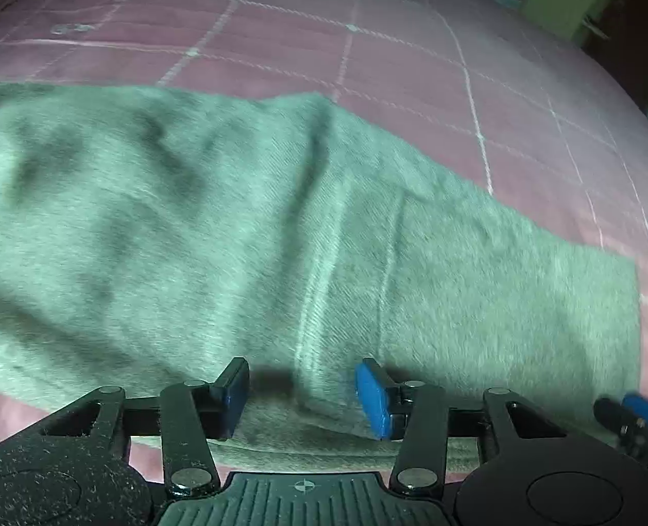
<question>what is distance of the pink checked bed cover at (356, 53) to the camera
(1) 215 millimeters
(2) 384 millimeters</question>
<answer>2</answer>
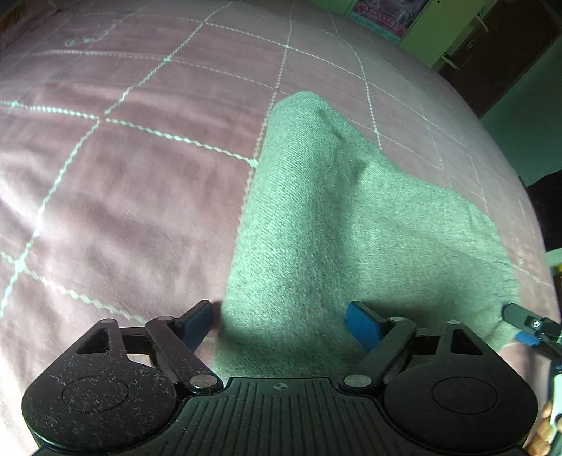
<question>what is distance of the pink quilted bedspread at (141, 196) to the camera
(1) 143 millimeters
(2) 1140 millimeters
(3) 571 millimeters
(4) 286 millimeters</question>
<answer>1</answer>
